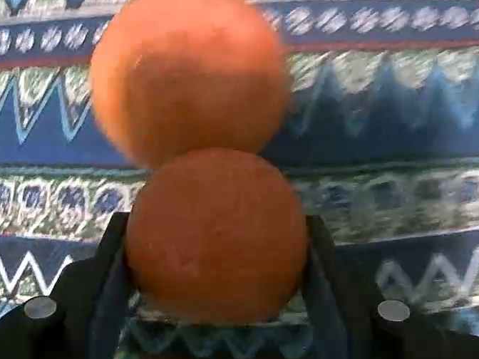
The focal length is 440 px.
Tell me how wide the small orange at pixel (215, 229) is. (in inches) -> 1.6 in
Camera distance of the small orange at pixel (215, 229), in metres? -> 0.090 m
